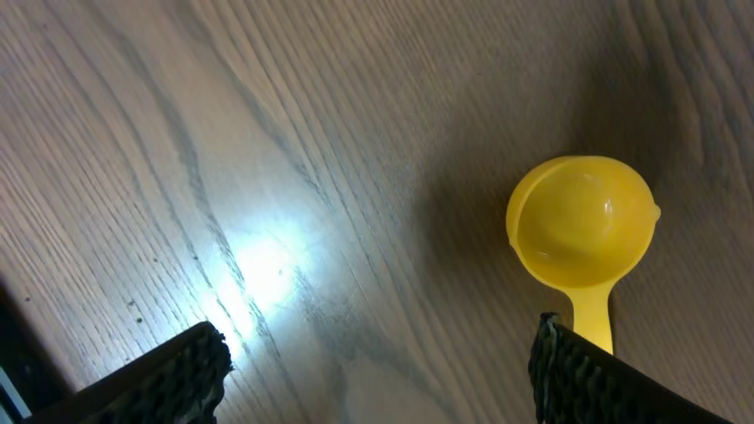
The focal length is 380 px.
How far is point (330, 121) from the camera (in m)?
0.21
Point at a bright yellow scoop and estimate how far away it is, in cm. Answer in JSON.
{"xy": [582, 216], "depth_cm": 20.2}
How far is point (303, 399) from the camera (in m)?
0.22
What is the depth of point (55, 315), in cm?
23.1
